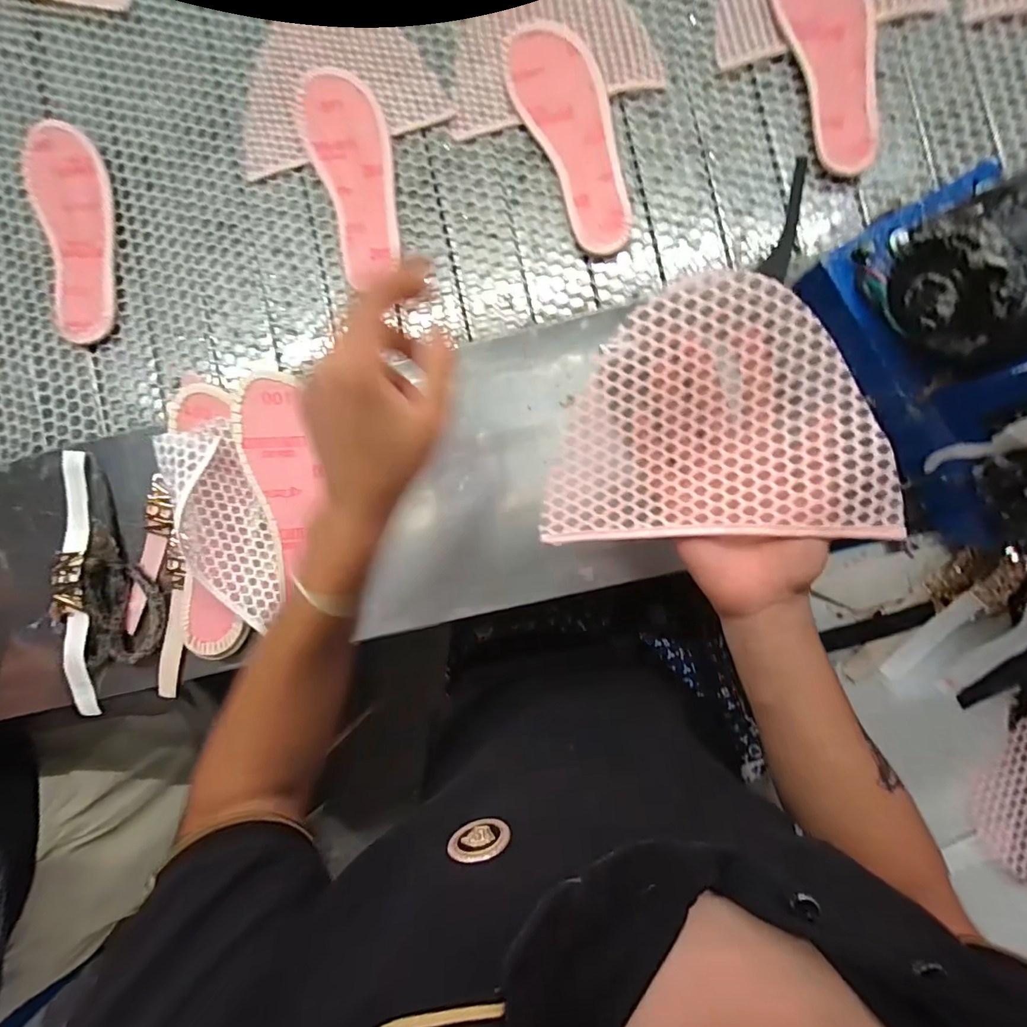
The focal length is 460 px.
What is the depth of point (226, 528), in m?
0.388
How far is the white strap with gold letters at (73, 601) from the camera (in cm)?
44.5
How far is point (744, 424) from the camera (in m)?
0.272
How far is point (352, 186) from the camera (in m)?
0.452
